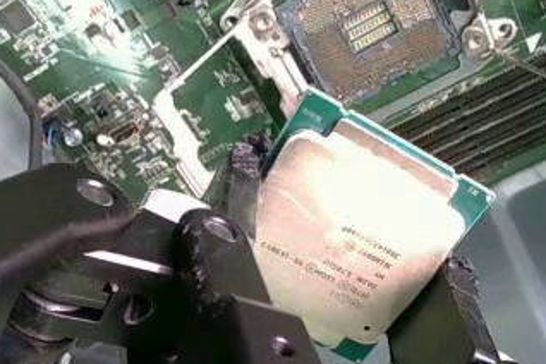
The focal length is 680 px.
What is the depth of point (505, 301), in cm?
25.4
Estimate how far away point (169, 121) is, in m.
0.238
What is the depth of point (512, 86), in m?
0.282
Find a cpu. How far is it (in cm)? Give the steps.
Pixel: (356, 236)
Endpoints: (261, 181), (429, 280)
Span in pixels = √((429 − 261)² + (280 − 181)²) = 195 px
Actual span ≈ 4.2 cm
Distance from the camera = focal length × actual span ÷ span in pixels = 680 × 4.2 ÷ 195 = 14.6 cm
